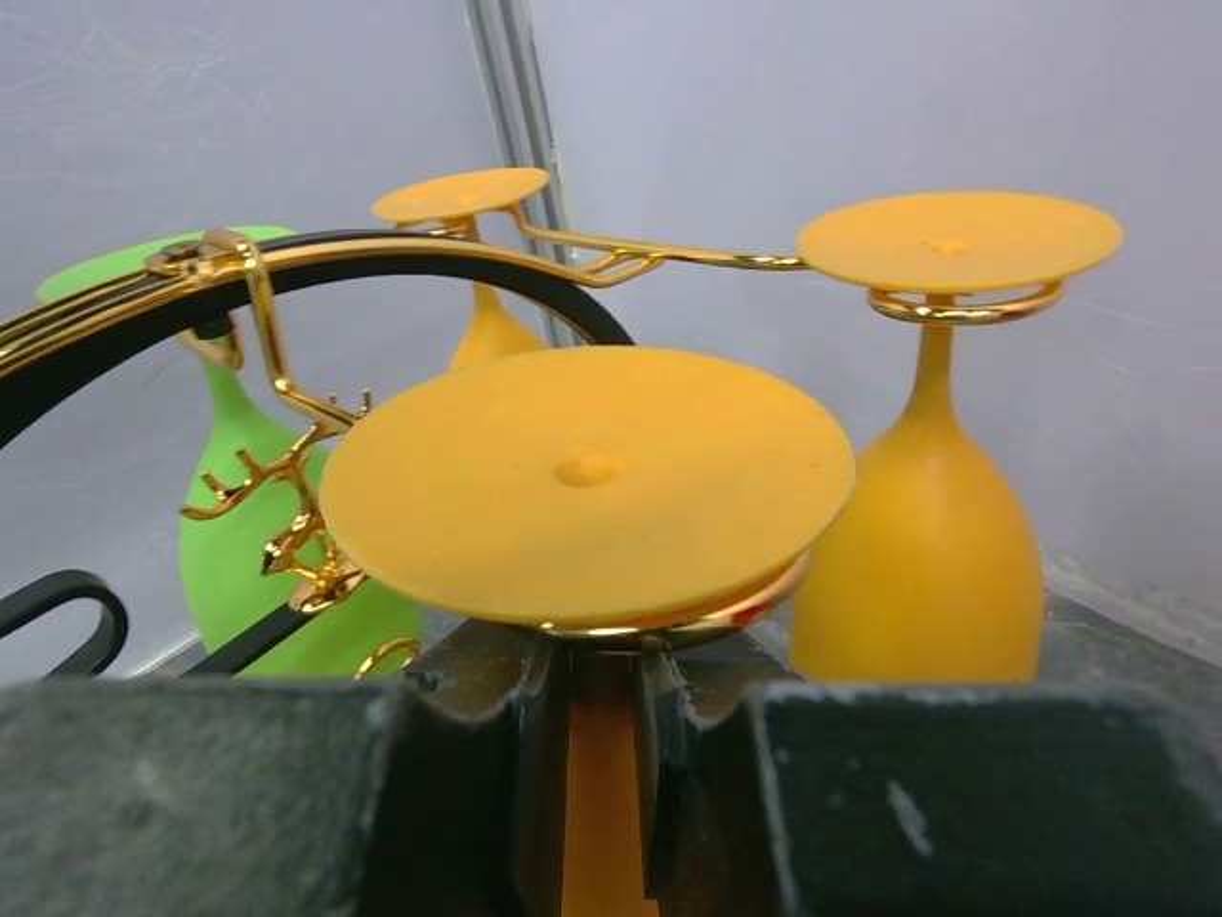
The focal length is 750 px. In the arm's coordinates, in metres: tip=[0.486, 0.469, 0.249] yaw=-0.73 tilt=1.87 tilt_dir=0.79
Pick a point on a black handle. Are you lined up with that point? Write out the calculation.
Black handle: pixel (62, 587)
Going straight down, the gripper lands at: (601, 545)
Error right in the picture ≈ -0.116 m
Error up in the picture ≈ 0.002 m
Picture right, in the arm's axes = (cos(yaw), sin(yaw)) = (cos(-0.73), sin(-0.73)) = (0.745, -0.667)
Picture up, in the arm's axes = (-sin(yaw), cos(yaw)) = (0.667, 0.745)
Move = error right * picture right + error up * picture up = -0.116 * (0.745, -0.667) + 0.002 * (0.667, 0.745) = (-0.085, 0.079) m
New position = tip + move = (0.486, 0.469) + (-0.085, 0.079) = (0.401, 0.548) m
Distance to move = sqrt((-0.085)^2 + 0.079^2) = 0.116 m
Lined up (within 0.02 m)? 0.116 >= 0.02, so no
